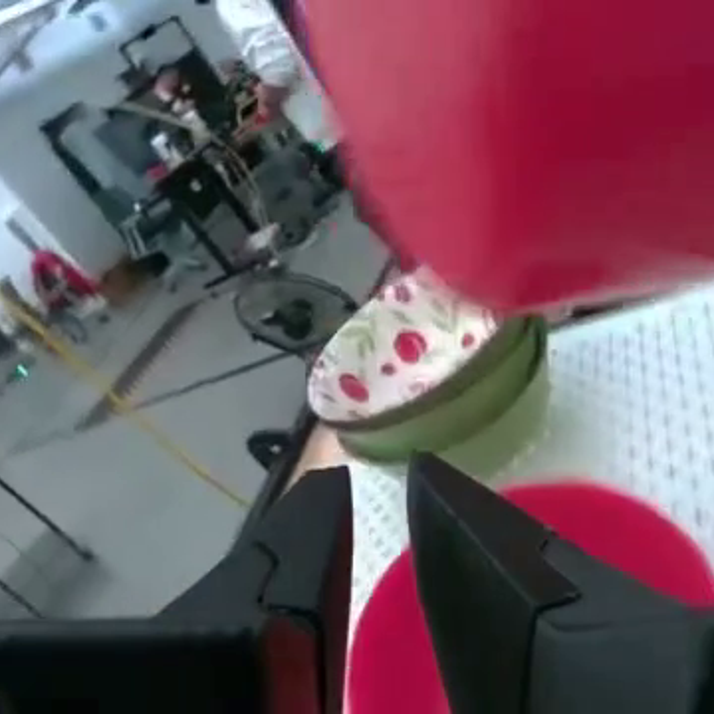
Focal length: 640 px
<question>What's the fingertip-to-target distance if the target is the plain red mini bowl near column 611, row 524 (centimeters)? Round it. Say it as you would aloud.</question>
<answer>Fourteen centimetres</answer>
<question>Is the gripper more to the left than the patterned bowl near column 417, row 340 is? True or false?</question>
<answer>True</answer>
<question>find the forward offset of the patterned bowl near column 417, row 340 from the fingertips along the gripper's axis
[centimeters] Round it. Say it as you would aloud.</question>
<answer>Twenty-five centimetres</answer>
